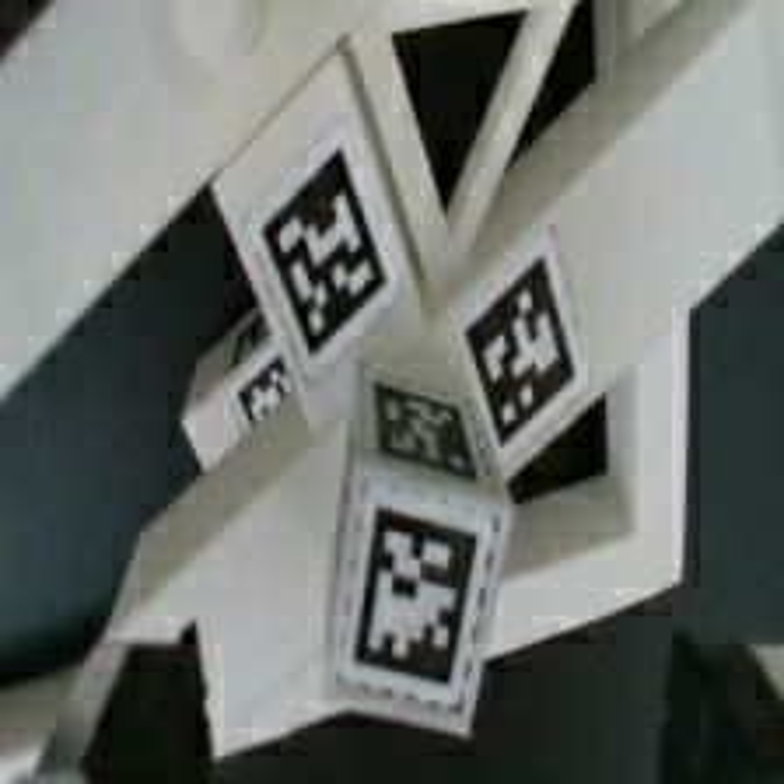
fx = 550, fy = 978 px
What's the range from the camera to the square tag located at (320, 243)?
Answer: 11.9 cm.
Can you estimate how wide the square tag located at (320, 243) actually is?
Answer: 2.6 cm.
